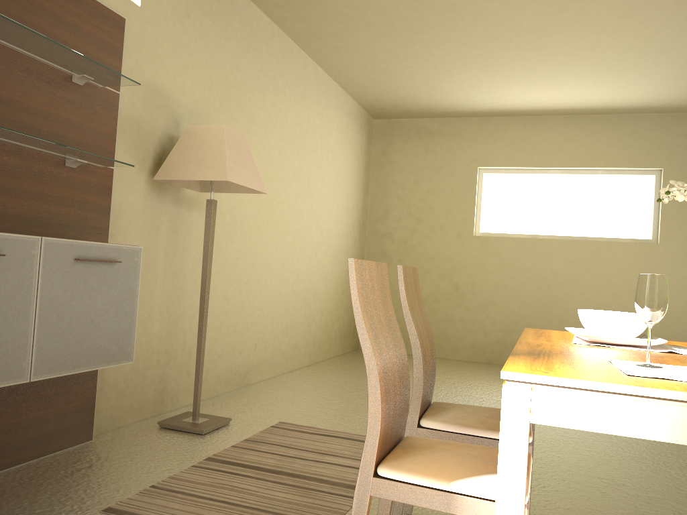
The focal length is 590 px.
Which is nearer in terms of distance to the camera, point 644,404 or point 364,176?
point 644,404

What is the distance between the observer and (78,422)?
3.04 meters

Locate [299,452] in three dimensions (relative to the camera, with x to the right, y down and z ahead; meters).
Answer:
(-0.23, 1.04, 3.17)

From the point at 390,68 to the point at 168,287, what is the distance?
3.28m

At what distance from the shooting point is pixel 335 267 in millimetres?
6654

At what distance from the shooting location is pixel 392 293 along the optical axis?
7558 millimetres

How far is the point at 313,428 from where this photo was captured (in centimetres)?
367

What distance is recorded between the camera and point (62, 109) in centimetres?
282

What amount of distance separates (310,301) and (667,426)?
4.96 metres

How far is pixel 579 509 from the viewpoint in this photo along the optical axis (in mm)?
2638

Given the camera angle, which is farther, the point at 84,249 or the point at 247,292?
the point at 247,292

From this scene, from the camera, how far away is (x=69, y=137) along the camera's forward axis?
2870mm

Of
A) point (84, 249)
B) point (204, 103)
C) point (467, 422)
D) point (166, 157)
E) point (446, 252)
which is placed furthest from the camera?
point (446, 252)

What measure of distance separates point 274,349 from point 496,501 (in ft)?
13.6

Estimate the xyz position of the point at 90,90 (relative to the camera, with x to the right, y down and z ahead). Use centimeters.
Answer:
(-127, -84, 298)

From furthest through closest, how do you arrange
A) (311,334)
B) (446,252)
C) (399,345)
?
1. (446,252)
2. (311,334)
3. (399,345)

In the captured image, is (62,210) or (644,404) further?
(62,210)

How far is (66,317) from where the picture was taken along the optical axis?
2.46 m

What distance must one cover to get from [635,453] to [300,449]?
204 centimetres

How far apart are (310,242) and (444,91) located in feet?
7.25

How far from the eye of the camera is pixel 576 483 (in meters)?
2.99

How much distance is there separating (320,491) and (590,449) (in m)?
1.90

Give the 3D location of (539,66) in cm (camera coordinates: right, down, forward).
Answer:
(181, -176, 549)
